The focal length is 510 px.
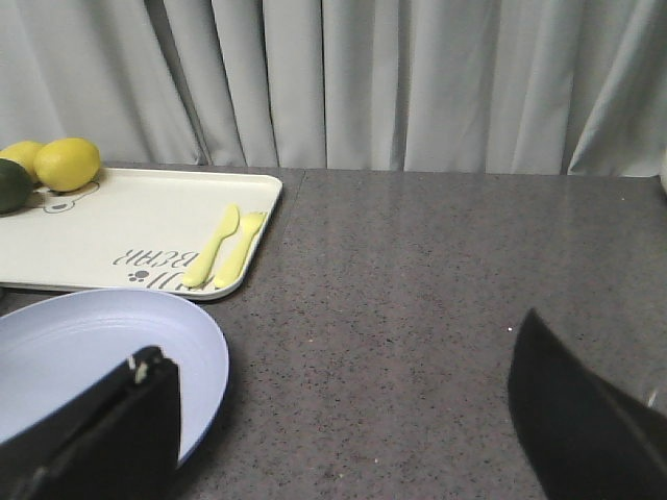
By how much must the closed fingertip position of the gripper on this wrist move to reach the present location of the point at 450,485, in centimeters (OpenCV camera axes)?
(7.3, 12.5, 21.1)

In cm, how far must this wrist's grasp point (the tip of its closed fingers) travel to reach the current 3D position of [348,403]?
28.2

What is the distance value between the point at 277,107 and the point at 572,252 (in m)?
0.416

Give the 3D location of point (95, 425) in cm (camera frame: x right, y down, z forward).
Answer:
(-3.7, 3.0, 8.2)

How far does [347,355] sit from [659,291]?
1.030 feet

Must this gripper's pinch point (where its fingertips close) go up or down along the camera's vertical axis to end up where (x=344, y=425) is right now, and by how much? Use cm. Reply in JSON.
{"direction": "down", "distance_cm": 10.2}

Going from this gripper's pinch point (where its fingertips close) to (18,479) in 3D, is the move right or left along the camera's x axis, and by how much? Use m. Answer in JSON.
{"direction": "left", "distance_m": 0.043}

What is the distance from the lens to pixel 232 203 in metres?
0.641

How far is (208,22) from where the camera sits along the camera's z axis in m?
0.660

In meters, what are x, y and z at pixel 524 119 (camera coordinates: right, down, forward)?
(0.256, -0.157, 0.681)

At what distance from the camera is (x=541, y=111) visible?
673mm

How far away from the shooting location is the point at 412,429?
363mm

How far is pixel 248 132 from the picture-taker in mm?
732

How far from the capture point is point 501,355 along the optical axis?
42.5 centimetres

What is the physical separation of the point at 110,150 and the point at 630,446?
2.648 ft

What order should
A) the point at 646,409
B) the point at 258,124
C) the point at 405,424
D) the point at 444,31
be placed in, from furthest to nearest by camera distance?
the point at 258,124 → the point at 444,31 → the point at 405,424 → the point at 646,409

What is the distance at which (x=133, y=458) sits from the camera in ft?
0.311

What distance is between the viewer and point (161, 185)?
691 millimetres

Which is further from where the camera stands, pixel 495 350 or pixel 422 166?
pixel 422 166

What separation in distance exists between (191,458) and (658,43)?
687 mm

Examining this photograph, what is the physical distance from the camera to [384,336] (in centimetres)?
44.4

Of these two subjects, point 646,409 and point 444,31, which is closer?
point 646,409

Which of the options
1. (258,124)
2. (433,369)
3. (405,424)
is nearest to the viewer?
(405,424)

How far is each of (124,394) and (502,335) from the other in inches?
15.89

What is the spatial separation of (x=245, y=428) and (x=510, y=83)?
1.753 ft

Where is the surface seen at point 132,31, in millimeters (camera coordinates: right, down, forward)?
(-253, -264, 663)
